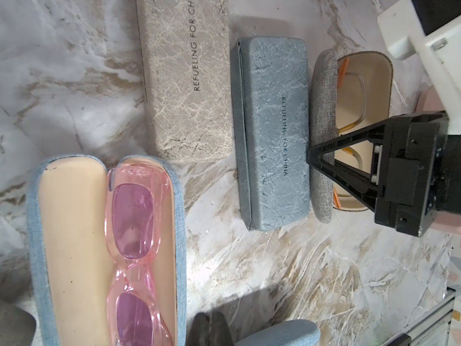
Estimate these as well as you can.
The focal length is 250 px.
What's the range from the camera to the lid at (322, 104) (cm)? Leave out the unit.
23.4
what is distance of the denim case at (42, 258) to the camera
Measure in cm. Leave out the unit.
12.8
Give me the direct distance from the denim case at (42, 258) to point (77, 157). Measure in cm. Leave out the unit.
5.9
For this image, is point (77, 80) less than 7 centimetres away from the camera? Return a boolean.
false
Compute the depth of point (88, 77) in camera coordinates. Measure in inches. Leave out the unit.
6.9
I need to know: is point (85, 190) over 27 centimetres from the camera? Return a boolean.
false
